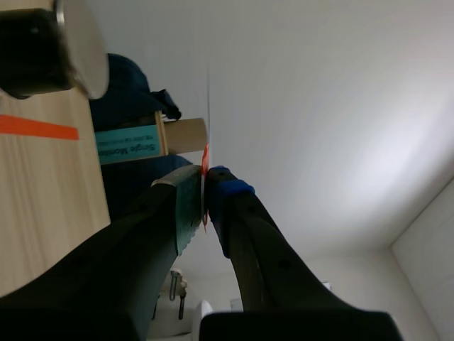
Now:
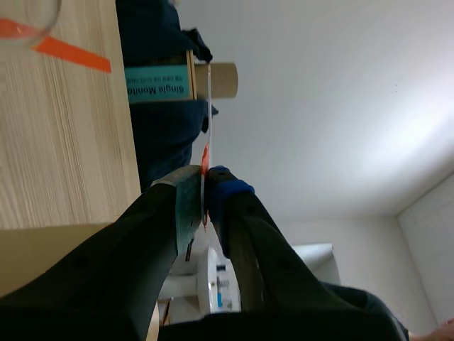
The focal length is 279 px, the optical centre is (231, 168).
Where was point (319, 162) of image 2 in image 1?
[303, 200]
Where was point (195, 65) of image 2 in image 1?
[165, 123]
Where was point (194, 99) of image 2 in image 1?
[166, 154]
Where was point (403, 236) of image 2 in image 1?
[400, 267]
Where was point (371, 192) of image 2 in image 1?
[359, 224]
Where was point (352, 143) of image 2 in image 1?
[333, 179]
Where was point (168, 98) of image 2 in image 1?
[140, 156]
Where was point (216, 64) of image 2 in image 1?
[184, 120]
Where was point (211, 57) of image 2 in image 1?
[180, 114]
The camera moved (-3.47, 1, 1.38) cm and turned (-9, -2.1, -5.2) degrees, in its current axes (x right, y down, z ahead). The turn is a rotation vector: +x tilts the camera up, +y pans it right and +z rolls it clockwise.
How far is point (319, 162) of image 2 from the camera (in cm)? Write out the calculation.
In image 1: (303, 200)
Lens distortion: small
Corrected for the turn = (303, 200) rotated by (9, 2.1, 5.2) degrees = (312, 163)
Disparity in x = 312 - 319 = -7 px, too small to triangulate
Depth by eye ~ 169.2 cm
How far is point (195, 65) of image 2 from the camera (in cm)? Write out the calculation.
In image 1: (165, 123)
Lens distortion: small
Corrected for the turn = (165, 123) rotated by (9, 2.1, 5.2) degrees = (180, 71)
Disparity in x = 180 - 195 = -15 px
Pixels from centre = 180 - 231 = -51 px
Depth = (focal length * move right - pixels from centre * move ahead) / disparity = (279 * (-3.47) - (-51) * 1.38) / (-15) = (-968.13 - (-70.38)) / (-15) = -897.75 / (-15) = 59.9 cm
